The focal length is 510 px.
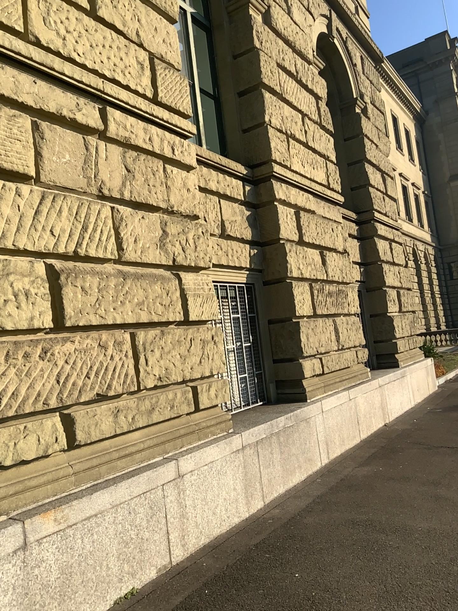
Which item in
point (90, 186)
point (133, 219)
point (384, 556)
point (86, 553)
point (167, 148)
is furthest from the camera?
point (167, 148)

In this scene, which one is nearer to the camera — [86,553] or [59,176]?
[86,553]

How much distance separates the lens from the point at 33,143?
343cm

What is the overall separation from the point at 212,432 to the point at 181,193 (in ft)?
7.37

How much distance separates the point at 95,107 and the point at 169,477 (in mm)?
2897

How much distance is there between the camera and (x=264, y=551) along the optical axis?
3699 mm

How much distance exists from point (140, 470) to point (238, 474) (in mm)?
1164

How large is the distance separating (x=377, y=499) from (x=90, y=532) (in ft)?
8.23

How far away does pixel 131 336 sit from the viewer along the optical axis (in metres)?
3.85

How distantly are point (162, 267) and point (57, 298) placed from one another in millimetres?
1150

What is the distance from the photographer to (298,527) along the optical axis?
13.3 feet

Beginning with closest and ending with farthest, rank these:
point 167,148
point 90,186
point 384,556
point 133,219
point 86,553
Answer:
point 86,553 < point 384,556 < point 90,186 < point 133,219 < point 167,148

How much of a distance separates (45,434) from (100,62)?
9.51 ft

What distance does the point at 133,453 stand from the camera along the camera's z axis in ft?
12.2

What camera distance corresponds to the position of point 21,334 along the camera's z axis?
3.10 metres

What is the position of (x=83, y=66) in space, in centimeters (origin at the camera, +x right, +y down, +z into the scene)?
(-111, -178, 390)

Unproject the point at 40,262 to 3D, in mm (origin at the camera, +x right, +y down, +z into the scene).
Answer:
(-1219, -236, 3301)

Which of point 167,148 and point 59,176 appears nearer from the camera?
point 59,176

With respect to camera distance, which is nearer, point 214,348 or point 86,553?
point 86,553

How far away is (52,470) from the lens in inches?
123

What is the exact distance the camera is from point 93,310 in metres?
3.58

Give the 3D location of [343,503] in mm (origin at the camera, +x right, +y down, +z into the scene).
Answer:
(1000, 1771, 4391)

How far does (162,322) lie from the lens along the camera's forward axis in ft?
13.7
